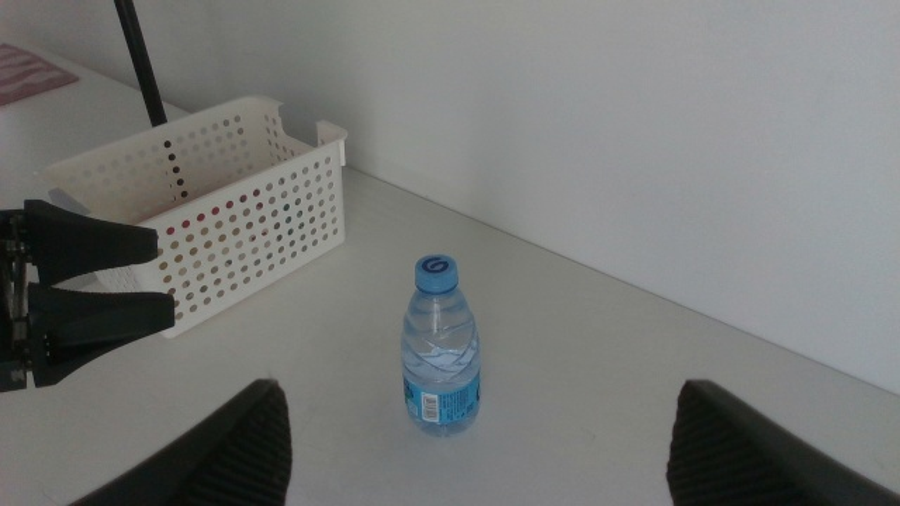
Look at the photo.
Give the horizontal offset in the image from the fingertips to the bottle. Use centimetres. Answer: left by 1.0 cm
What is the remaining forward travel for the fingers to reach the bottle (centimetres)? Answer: roughly 31.9 cm
